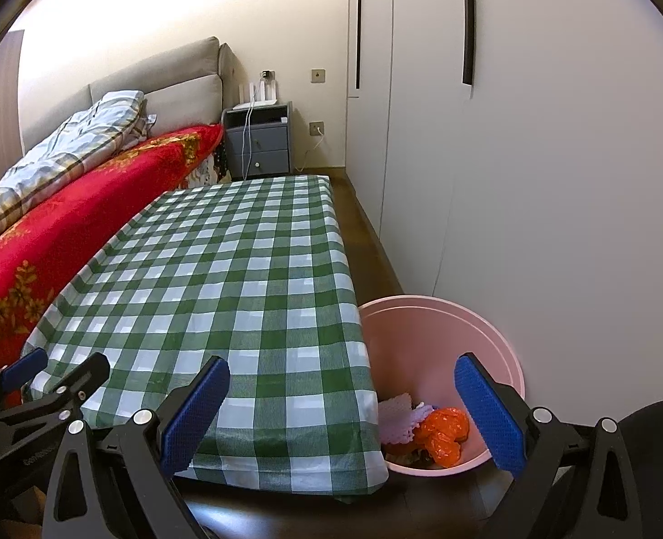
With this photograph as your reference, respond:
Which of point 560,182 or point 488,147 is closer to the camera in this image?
point 560,182

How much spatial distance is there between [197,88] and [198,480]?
5.059 ft

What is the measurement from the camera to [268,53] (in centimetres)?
123.0

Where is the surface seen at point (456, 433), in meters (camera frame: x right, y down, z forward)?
(0.168, 0.220, 0.302)

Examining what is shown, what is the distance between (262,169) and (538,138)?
1.289 meters

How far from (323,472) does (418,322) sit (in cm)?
26.6

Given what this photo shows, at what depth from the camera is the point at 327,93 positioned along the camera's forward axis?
1.422m

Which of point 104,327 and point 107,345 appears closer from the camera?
point 107,345

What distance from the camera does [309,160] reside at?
1654 millimetres

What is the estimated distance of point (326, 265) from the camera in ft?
1.261

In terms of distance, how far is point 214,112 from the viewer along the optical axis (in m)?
1.150

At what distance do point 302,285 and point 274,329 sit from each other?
8.1cm

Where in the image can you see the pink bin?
[436,329]

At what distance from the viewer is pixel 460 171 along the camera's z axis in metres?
0.400

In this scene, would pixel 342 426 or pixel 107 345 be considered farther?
pixel 107 345

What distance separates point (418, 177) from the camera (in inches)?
22.81

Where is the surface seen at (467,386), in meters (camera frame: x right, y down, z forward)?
(0.052, 0.045, 0.091)

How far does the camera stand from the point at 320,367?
0.248 metres
